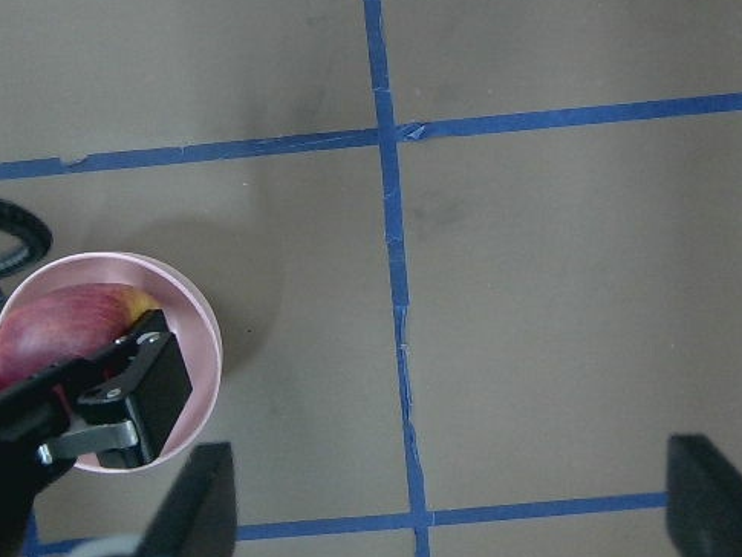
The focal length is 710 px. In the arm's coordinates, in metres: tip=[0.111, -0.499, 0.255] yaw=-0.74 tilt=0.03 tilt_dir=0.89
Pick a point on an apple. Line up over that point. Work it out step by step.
Apple: at (72, 320)
Spot straight below the gripper: (418, 268)
Offset right in the picture ≈ -0.170 m
Offset up in the picture ≈ -0.010 m
Picture right, in the arm's axes = (cos(yaw), sin(yaw)) = (cos(-0.74), sin(-0.74)) = (0.738, -0.674)
Picture up, in the arm's axes = (-sin(yaw), cos(yaw)) = (0.674, 0.738)
Move = offset right · picture right + offset up · picture up = -0.170 · (0.738, -0.674) + (-0.010) · (0.674, 0.738) = (-0.132, 0.107) m
New position = tip + move = (0.111, -0.499) + (-0.132, 0.107) = (-0.021, -0.392) m
Distance to move = √((-0.132)² + 0.107²) = 0.170 m
Lined up before the move (within 0.02 m)? 0.170 ≥ 0.02, so no
